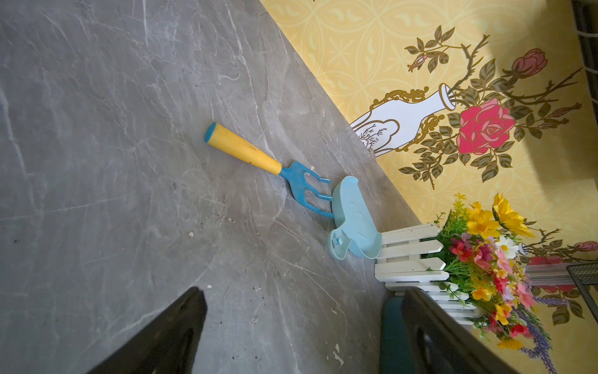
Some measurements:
Relative to the hand, does the yellow-handled rake @ (223, 139) fall on the left or right?
left
Along the viewing direction, how far away is the yellow-handled rake @ (223, 139) (millimeters)?
about 238 millimetres
In image space from the wrist cam, does the gripper go up or down toward the yellow-handled rake @ (223, 139)?
up
